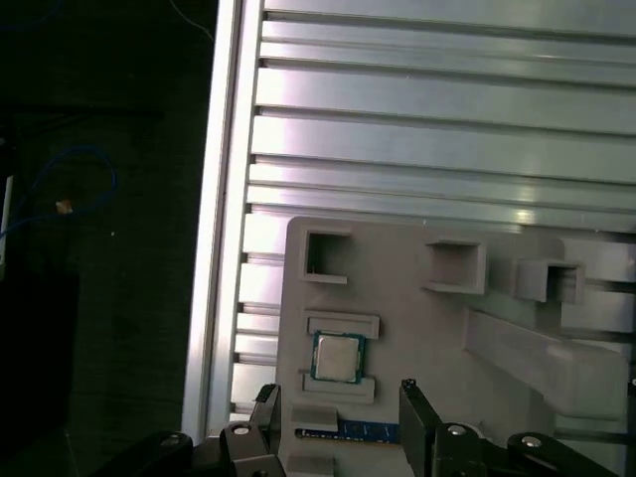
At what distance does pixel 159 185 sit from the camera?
1181 millimetres

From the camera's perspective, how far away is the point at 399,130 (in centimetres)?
31.6

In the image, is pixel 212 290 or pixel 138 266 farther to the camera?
pixel 138 266

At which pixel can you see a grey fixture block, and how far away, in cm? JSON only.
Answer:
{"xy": [418, 328], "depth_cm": 30.5}

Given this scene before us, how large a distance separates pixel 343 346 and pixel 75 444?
1.25 metres

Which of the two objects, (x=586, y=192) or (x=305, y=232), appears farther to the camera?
(x=586, y=192)

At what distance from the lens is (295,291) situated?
30.7 centimetres

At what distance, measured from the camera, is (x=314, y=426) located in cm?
28.1

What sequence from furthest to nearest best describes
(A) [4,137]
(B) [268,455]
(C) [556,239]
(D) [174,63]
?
(D) [174,63], (A) [4,137], (C) [556,239], (B) [268,455]

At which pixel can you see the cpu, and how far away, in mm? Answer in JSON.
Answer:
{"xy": [337, 358], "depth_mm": 291}

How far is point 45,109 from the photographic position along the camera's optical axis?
39.79 inches

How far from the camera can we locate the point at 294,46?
1.050ft

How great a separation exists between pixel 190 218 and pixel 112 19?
66.7cm

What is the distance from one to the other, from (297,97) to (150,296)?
39.95 inches

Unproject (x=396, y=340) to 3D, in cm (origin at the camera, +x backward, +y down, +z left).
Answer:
(-30.5, 7.5, -6.0)

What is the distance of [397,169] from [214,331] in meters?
0.20

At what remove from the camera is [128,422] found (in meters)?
1.15

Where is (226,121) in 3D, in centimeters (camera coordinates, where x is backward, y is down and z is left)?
(-31.9, -9.9, 7.5)

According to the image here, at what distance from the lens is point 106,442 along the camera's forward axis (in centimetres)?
115.1
